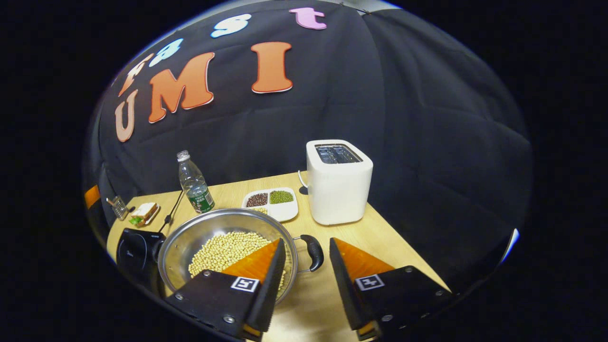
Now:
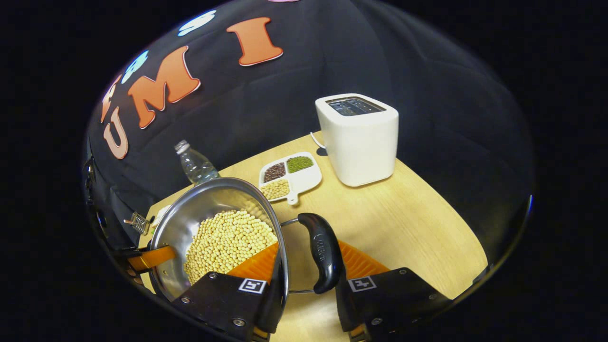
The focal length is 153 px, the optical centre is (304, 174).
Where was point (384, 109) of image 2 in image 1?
[361, 160]
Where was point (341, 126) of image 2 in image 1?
[321, 172]
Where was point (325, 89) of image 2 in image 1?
[321, 130]
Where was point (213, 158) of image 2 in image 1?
[205, 174]
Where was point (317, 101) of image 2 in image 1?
[308, 144]
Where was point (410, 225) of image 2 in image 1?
hidden
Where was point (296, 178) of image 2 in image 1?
[275, 209]
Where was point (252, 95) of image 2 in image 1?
[255, 124]
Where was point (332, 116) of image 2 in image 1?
[316, 161]
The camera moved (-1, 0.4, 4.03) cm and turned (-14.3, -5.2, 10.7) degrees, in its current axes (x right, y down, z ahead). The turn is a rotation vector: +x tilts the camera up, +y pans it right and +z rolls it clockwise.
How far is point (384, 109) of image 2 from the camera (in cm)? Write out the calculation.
In image 1: (361, 160)
Lens distortion: too large to triangulate
Depth ≈ 21.9 cm
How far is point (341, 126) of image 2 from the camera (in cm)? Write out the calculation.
In image 1: (321, 172)
Lens distortion: too large to triangulate
Depth ≈ 21.2 cm
